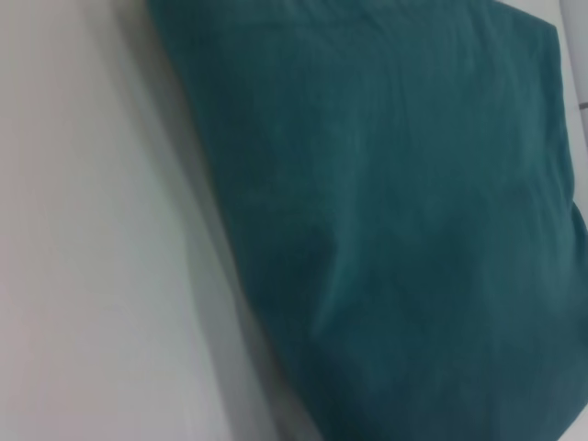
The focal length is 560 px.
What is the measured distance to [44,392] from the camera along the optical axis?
128mm

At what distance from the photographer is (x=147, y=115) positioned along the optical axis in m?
0.164

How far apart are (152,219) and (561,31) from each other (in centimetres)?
62.1

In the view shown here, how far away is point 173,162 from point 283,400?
87 millimetres

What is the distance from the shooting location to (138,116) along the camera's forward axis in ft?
0.531

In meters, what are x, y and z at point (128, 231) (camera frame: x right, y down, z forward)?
(-0.043, 0.002, 0.153)

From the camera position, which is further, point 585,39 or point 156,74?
point 585,39

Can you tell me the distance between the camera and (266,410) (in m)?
0.182

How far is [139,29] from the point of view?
167mm

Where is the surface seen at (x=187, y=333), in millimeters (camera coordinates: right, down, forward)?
(-29, 32, 162)

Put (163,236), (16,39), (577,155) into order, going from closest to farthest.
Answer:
1. (16,39)
2. (163,236)
3. (577,155)

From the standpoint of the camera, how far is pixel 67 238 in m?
0.139

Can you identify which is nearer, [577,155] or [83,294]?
[83,294]

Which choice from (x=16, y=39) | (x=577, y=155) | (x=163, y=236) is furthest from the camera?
(x=577, y=155)

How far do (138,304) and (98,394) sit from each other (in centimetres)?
2.5

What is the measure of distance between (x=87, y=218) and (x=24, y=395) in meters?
0.044

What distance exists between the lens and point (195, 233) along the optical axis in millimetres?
171

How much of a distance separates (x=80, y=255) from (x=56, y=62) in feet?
0.165

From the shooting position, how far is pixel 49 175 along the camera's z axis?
138 millimetres

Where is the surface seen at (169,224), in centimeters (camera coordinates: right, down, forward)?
(-3.5, 0.0, 16.4)

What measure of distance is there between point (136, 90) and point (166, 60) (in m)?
0.017

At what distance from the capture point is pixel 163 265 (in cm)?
16.0

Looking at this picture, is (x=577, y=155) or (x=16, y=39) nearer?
(x=16, y=39)
